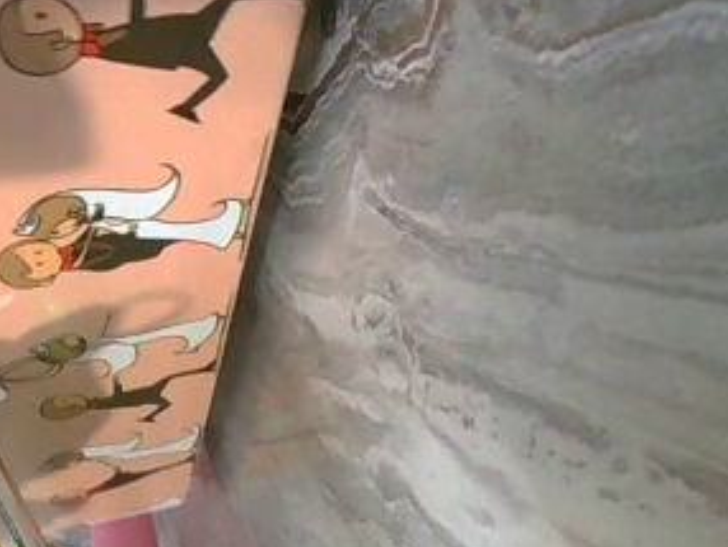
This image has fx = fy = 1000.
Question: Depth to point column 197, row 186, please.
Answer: ~6in

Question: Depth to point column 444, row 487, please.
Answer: ~5in

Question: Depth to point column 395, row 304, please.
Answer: ~5in

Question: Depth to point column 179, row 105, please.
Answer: ~5in

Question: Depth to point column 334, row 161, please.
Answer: ~6in

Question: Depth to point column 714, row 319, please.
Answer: ~3in

